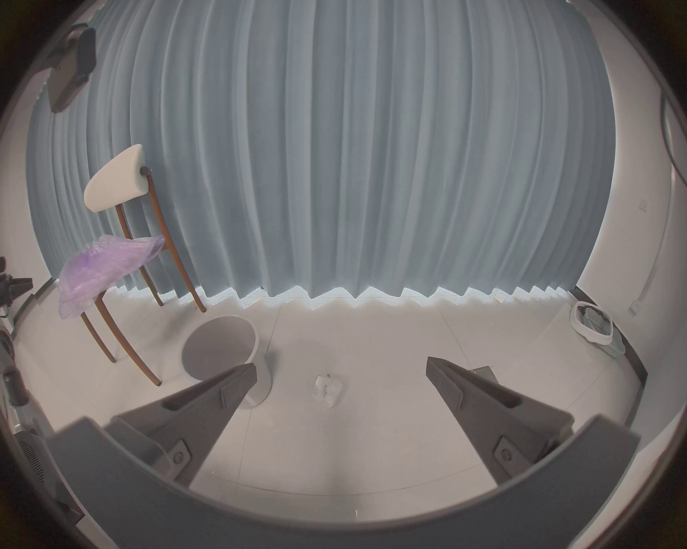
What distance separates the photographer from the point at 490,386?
5.1 cm

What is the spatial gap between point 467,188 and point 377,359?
29.37 inches

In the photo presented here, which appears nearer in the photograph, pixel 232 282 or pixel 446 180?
pixel 446 180

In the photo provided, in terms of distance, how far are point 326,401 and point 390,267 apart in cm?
60.3

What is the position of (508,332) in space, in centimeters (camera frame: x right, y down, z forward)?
(81.0, 27.4, 68.1)

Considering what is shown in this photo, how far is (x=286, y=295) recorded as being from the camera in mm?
934

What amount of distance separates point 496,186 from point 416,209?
38.9 centimetres

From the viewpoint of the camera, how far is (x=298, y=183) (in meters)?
0.621

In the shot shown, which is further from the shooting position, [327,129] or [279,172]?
[279,172]

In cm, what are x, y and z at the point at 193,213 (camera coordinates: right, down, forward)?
(-65.4, -27.3, 64.9)

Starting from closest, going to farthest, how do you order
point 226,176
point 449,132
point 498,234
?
point 449,132 → point 226,176 → point 498,234

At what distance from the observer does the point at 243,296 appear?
866 mm

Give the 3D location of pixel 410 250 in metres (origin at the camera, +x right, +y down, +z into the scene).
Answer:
(0.284, -0.108, 0.741)

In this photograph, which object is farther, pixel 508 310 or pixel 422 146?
pixel 508 310

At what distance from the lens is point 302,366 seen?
1.994ft

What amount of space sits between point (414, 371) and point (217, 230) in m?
0.929

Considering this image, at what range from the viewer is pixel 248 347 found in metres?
0.554

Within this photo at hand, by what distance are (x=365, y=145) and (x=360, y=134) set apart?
50mm

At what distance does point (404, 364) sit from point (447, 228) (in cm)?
57.0

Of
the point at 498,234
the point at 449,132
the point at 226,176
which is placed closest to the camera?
the point at 449,132

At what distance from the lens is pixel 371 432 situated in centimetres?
42.3

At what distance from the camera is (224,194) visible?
616 millimetres

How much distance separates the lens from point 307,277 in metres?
0.837
